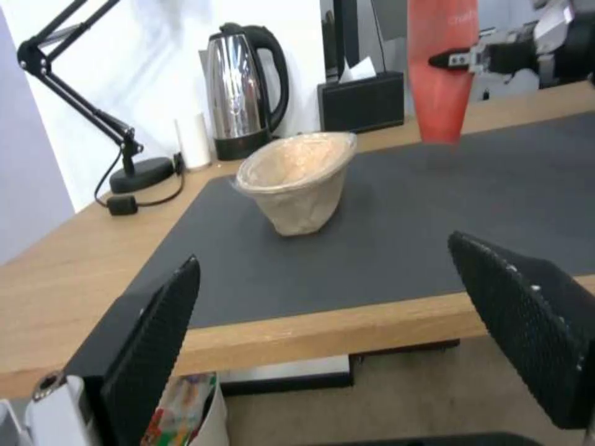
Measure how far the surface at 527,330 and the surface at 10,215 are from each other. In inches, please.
Around 44.4 inches.

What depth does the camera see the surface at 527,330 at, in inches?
Around 3.0 inches.

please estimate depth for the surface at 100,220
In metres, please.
Around 0.520 metres.

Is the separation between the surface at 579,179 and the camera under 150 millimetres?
No.

